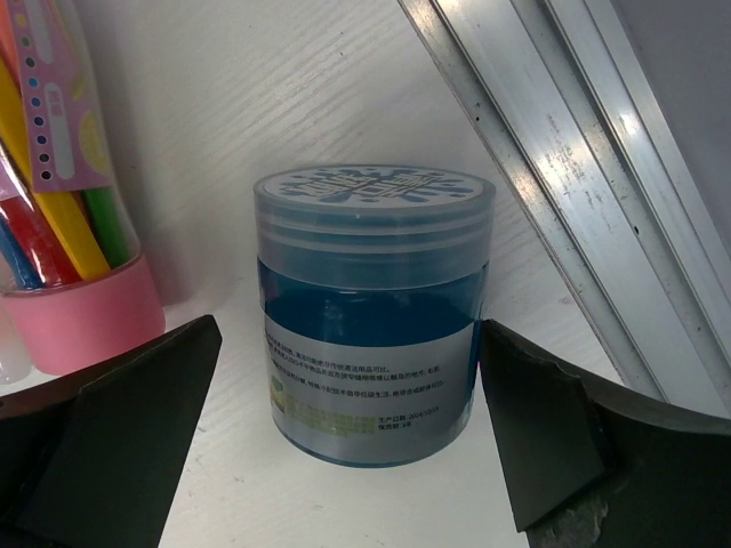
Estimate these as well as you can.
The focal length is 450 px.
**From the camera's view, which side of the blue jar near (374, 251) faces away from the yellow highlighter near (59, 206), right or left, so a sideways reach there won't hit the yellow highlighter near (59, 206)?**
right

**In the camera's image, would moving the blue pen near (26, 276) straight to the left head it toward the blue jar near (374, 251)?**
no

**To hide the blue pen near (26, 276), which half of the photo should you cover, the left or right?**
left

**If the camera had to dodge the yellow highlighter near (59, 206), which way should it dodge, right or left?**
right

